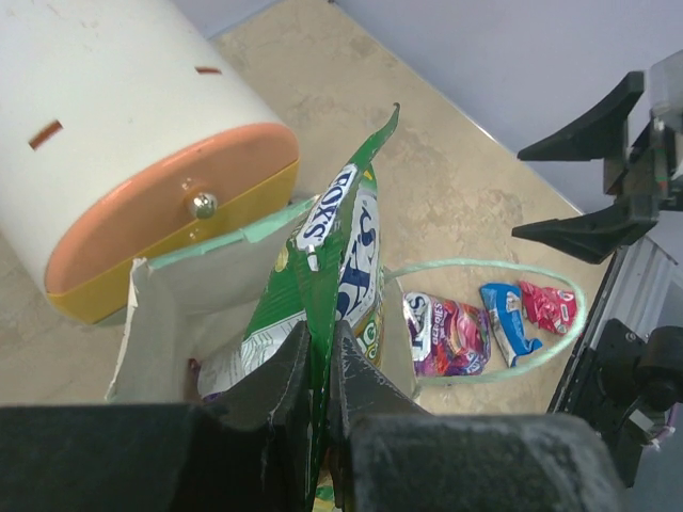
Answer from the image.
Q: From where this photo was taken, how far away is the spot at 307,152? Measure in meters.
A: 0.590
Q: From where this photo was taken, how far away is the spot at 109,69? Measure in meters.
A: 0.263
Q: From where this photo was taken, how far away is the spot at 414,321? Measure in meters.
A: 0.501
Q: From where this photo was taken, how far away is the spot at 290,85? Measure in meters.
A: 0.626
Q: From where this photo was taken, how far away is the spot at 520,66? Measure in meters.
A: 0.653
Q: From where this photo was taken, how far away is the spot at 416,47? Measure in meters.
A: 0.735
